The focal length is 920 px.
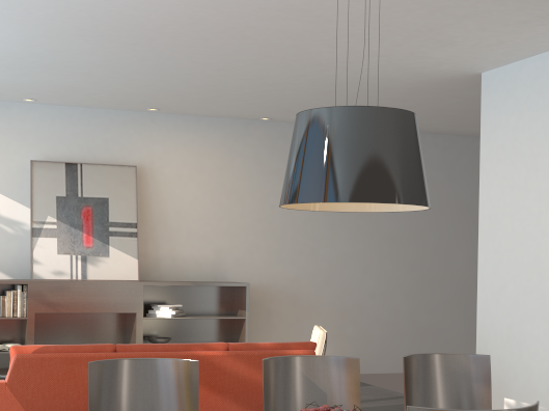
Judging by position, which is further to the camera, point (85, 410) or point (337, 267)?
point (337, 267)

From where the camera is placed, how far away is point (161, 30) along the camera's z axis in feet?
23.2

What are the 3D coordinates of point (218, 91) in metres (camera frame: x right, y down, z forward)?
(-0.58, -1.16, 9.54)

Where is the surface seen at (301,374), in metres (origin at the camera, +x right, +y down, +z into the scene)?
(0.12, 0.77, 4.18)

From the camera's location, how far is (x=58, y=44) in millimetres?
7554

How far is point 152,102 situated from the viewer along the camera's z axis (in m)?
10.2

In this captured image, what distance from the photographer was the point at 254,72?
8.55 m

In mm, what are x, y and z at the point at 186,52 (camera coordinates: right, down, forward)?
(-742, -1279, 7799)

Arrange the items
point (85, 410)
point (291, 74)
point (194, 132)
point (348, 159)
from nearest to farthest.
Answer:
point (348, 159) < point (85, 410) < point (291, 74) < point (194, 132)

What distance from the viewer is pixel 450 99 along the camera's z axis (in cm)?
978

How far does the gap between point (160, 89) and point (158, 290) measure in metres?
2.48

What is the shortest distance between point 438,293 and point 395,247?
34.5 inches

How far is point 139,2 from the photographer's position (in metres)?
6.34

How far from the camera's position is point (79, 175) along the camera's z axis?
1040 cm

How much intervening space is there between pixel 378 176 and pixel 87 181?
761 centimetres

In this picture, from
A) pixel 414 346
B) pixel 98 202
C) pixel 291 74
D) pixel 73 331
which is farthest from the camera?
pixel 414 346

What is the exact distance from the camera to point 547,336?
7.41m

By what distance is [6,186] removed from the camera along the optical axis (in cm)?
1025

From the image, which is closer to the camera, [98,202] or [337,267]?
[98,202]

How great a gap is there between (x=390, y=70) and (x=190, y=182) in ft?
11.4

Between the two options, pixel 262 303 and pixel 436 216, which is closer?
pixel 262 303

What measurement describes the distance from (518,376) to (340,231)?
14.2 feet

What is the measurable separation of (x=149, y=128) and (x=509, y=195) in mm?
4607
